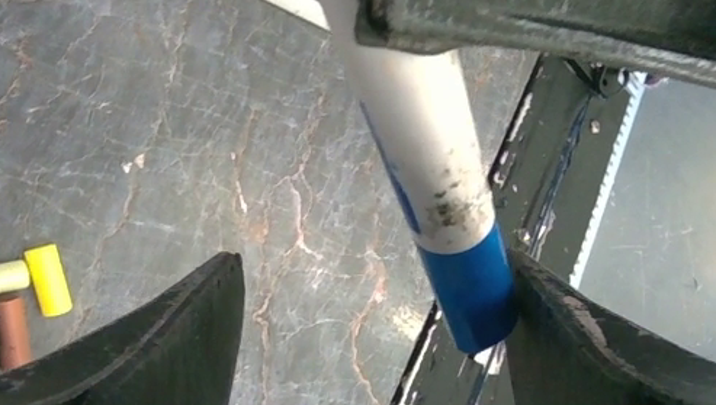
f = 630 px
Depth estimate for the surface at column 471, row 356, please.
Roughly 0.441 metres from the viewpoint.

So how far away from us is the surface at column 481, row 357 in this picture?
About 0.445 metres from the camera.

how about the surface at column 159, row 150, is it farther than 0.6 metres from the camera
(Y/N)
N.

